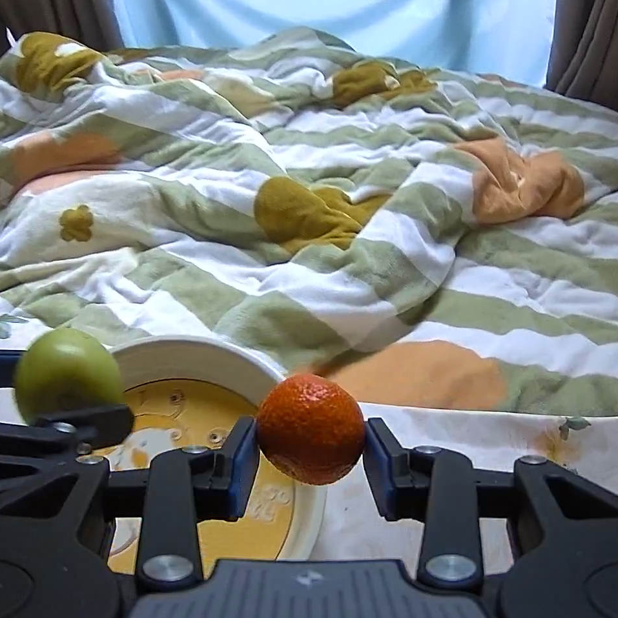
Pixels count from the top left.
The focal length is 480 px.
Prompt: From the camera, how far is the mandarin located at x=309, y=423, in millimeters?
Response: Around 126 mm.

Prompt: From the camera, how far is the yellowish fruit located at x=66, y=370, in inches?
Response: About 7.0 in.

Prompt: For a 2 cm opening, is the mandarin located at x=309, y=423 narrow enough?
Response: No.

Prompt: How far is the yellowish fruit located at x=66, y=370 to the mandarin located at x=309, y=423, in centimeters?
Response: Approximately 11.2 cm.

